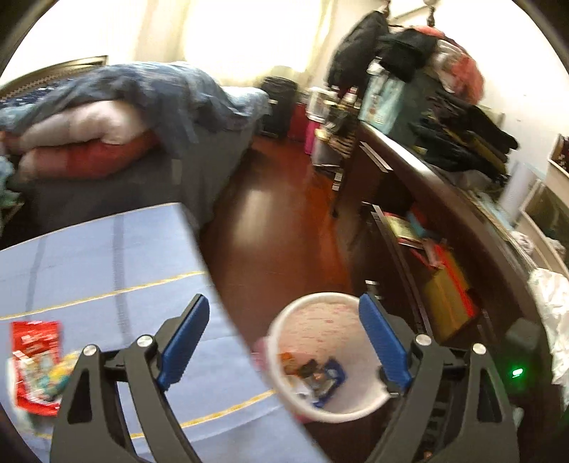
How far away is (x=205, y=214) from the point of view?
838mm

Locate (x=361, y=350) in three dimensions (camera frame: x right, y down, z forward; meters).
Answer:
(0.155, 0.231, 0.381)

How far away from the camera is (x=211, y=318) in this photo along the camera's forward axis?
20.7cm

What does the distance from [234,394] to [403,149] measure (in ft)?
2.712

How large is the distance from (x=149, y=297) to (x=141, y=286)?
0.067 feet

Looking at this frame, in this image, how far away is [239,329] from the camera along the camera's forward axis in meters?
0.718

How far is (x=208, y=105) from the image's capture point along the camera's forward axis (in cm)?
50.2

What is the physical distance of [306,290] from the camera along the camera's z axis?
0.923m

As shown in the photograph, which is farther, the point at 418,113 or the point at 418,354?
the point at 418,113

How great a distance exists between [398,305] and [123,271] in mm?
659

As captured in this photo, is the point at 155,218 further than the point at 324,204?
No

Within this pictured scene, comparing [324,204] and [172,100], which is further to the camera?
[324,204]

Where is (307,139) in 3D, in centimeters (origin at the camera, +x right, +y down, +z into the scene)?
(23.9, -107.0, 223.6)

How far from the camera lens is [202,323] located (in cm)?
10.0

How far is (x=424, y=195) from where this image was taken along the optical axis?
1.730 feet

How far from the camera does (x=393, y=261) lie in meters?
0.647

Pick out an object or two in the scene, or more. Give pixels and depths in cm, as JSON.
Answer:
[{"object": "counter", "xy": [106, 256], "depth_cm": 22.0}]

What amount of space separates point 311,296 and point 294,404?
179mm
